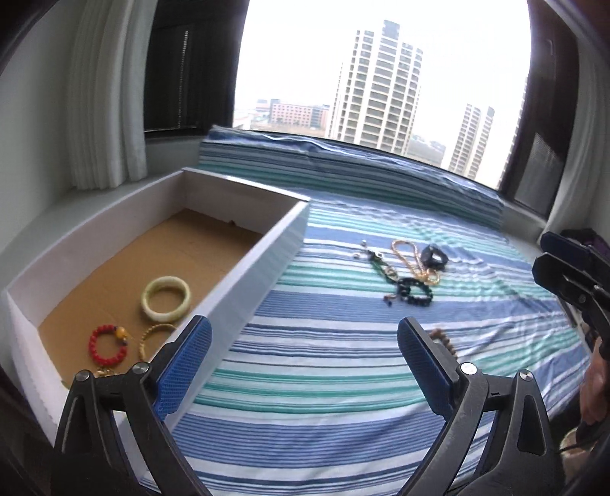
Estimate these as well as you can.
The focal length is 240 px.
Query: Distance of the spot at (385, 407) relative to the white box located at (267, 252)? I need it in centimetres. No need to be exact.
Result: 25 centimetres
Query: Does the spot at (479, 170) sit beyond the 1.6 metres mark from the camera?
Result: no
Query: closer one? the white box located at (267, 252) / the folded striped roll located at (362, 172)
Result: the white box
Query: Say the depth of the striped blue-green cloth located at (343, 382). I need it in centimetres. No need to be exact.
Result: 25 centimetres
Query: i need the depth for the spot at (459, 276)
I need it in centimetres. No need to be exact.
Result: 46 centimetres
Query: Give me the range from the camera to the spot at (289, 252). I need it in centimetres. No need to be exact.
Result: 39 centimetres
